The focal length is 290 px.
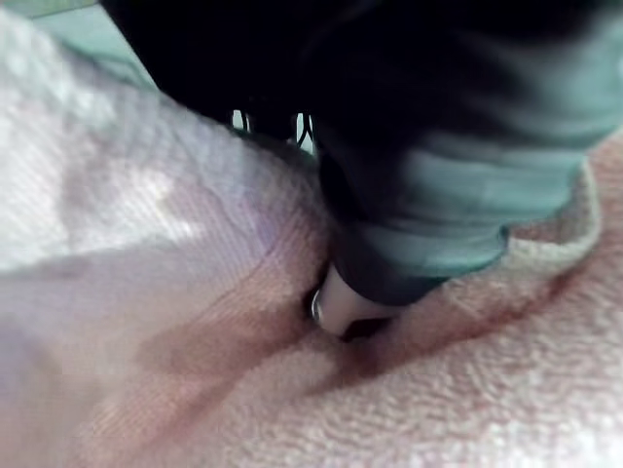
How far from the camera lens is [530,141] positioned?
58mm

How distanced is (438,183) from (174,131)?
9.9cm

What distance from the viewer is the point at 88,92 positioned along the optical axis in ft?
0.34

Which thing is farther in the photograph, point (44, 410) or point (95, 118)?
point (44, 410)

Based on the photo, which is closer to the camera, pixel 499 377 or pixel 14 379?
pixel 499 377

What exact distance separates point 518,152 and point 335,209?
4.4cm

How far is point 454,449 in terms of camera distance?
0.08 m

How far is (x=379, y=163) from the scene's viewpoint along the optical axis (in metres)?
0.07

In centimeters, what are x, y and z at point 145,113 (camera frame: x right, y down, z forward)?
(-6.5, -4.9, 11.0)

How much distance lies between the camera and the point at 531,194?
0.07 metres

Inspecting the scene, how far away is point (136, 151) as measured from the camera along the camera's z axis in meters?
0.11

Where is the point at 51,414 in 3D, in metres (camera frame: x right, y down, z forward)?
(-0.119, 0.076, 0.129)

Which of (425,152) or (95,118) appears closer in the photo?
(425,152)

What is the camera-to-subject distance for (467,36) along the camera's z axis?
0.162 feet

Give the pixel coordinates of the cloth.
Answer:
(146, 292)

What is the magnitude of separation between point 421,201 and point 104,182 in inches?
4.55

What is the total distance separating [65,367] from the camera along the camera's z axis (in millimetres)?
135

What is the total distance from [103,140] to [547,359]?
0.17 meters
